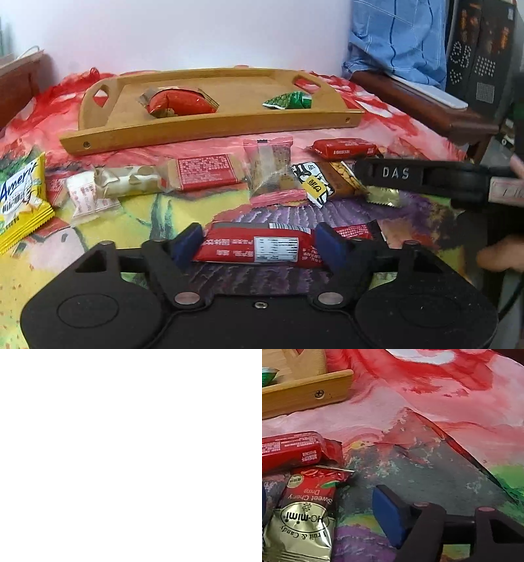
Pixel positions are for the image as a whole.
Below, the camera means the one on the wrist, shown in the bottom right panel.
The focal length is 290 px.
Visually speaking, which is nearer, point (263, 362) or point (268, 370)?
point (268, 370)

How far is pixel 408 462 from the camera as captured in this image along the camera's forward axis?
198 mm

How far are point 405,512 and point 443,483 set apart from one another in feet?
0.301

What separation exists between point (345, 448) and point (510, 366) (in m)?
0.259

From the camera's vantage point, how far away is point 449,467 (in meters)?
0.193

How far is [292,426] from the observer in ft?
0.734

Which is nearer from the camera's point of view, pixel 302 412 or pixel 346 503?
pixel 346 503

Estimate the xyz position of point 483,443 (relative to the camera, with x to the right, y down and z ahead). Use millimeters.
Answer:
(65, -7, 207)

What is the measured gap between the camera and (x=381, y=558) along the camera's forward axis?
0.149 meters

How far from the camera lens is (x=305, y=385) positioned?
0.228 metres

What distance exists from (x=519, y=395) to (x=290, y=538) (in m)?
0.258

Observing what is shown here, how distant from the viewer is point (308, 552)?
14.2cm

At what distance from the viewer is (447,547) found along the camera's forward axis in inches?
5.71

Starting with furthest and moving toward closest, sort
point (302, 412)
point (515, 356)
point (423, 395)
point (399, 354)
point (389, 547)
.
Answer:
point (515, 356) > point (399, 354) > point (423, 395) > point (302, 412) > point (389, 547)

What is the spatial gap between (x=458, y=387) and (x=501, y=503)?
0.495ft

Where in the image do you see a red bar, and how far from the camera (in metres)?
(272, 457), 0.172 metres

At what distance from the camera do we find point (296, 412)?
0.783ft

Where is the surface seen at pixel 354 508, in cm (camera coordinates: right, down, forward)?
(-2.1, 3.0, 16.8)

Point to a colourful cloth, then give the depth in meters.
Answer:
(463, 423), 0.228 meters
